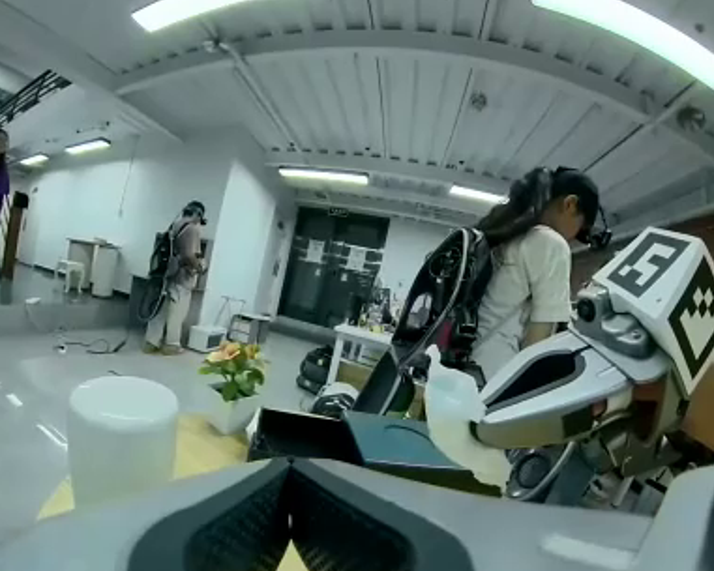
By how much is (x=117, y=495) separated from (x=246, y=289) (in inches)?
157.90

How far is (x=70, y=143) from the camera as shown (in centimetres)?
303.0

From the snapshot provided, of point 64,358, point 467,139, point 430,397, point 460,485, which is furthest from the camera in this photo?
point 467,139

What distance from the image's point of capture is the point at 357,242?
4813mm

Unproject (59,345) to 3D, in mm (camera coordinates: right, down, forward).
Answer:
(-2611, 463, 1599)

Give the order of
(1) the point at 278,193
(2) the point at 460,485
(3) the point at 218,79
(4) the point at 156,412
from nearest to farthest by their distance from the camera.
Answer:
1. (4) the point at 156,412
2. (2) the point at 460,485
3. (3) the point at 218,79
4. (1) the point at 278,193

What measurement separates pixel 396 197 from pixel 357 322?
2.73 meters

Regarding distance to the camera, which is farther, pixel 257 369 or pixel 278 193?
pixel 278 193

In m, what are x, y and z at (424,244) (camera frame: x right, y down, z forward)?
(1.106, -0.676, 4.774)

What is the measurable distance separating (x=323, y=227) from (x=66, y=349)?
4067 millimetres

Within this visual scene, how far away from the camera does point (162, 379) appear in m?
1.82

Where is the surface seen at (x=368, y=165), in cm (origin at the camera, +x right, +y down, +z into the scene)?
(18.6, -158.6, 374.8)

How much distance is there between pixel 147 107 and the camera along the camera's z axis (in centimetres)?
264.3

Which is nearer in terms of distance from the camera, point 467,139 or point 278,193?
point 467,139

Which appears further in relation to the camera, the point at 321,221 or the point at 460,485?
the point at 321,221

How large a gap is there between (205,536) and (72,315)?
3660 millimetres

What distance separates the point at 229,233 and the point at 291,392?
2131mm

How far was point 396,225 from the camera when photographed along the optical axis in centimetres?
482.4

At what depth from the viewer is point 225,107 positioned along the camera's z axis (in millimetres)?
2843

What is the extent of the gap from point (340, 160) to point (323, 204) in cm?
111.5

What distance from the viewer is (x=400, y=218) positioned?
4.84m

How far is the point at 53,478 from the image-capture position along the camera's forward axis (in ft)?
1.80

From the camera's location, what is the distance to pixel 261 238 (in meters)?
4.06
